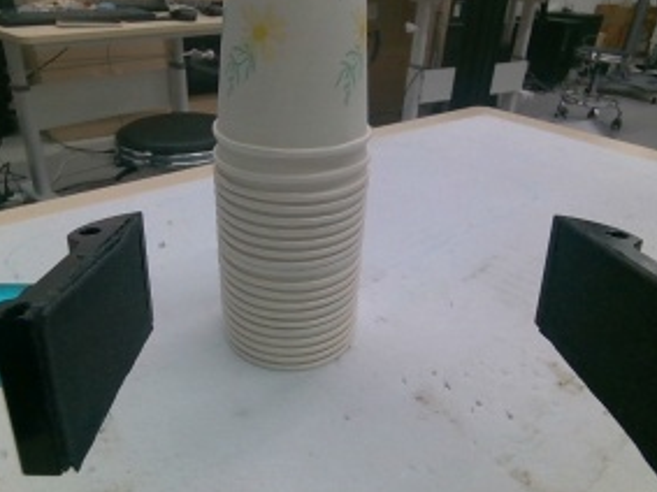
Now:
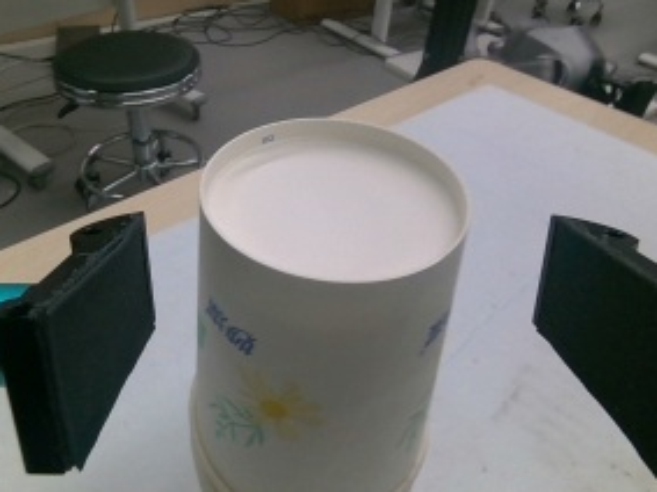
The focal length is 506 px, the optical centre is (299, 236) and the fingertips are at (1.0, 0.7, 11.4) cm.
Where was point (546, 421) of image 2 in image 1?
[507, 283]
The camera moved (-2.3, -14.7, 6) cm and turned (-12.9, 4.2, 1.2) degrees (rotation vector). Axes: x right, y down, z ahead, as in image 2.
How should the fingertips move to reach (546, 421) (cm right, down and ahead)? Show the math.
Same point in image 1: (507, 283)
Lens distortion: small
Without the rotation = (507, 283) rotated by (12.9, -4.2, -1.2) degrees = (465, 165)
Parallax in y = 165 - 421 = -256 px
Pixels from centre = 165 - 236 = -71 px
Depth = (focal length × move down - pixels from centre × move ahead) / parallax = (506 × (-14.7) - (-71) × 6) / (-256) = (-7438.2 - (-426)) / (-256) = -7012.2 / (-256) = 27.4 cm
Right of the camera = (x - centre x) × depth / focal length = (546 - 299) × 27.4 / 506 = 13.4 cm
Down from the camera = (y - centre y) × depth / focal length = (421 - 236) × 27.4 / 506 = 10.0 cm
From the fingertips = (right, down, depth) - fingertips = (13.4, 10.0, 27.4) - (1.0, 0.7, 11.4) = (12.4, 9.3, 16.0) cm
Is that point where the fingertips would close? no
